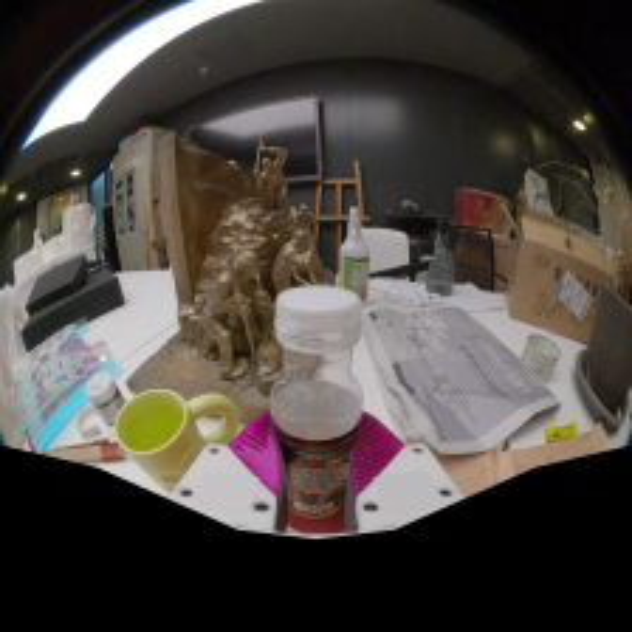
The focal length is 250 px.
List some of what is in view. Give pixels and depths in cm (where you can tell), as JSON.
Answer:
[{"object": "clear jar", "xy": [317, 396]}, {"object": "small cup", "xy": [540, 356]}, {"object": "yellow-green mug", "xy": [153, 430], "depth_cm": 18.2}, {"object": "white table", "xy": [382, 402], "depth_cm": 29.9}]

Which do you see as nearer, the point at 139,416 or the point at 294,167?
the point at 139,416

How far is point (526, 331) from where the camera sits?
0.427 metres

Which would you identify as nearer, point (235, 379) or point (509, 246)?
point (235, 379)

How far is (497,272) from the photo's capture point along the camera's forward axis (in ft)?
4.720

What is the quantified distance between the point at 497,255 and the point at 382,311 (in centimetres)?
154.2

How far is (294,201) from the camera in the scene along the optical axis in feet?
6.771

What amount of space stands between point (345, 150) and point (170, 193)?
1991 millimetres

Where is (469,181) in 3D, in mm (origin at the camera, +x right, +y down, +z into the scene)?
(1333, -1162, 1604)

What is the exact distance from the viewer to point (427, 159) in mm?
1642

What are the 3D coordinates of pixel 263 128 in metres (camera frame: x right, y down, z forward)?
(-0.495, -1.716, 1.741)

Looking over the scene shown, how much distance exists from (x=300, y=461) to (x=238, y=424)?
14.4 centimetres

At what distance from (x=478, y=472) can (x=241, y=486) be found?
0.817ft

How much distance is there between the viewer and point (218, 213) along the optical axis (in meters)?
0.407

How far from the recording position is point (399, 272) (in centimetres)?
137.4

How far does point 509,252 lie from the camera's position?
1.360m

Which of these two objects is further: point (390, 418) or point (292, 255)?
point (292, 255)

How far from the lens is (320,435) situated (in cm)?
9.7
